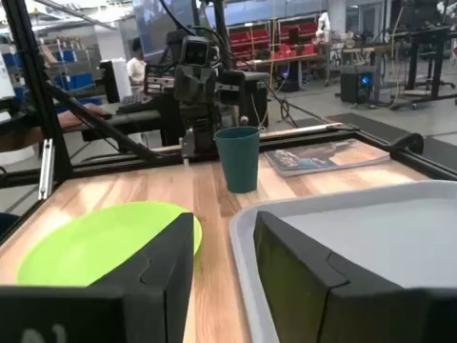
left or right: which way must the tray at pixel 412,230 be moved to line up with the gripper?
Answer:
left
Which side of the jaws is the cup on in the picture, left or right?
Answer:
right
